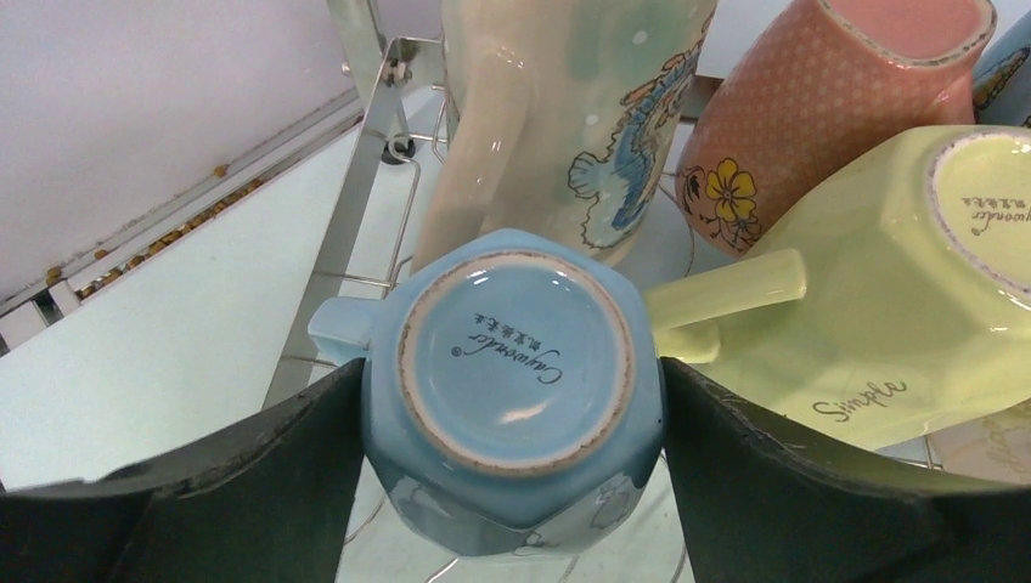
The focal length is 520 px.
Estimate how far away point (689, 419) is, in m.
0.102
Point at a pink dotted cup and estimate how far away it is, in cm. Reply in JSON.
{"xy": [827, 109], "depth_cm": 16.6}
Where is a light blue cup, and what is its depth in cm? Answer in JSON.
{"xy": [517, 352], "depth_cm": 10.5}
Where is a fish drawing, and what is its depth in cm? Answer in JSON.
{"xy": [632, 163], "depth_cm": 16.7}
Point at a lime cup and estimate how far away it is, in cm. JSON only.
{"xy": [900, 267], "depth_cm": 12.1}
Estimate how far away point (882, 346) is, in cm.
13.1
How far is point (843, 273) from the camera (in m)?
0.133
